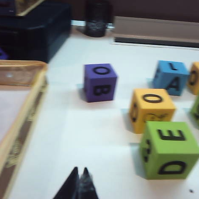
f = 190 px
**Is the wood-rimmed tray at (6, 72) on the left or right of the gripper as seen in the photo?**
Left

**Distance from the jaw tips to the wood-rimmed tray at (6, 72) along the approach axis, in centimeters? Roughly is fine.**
26 cm

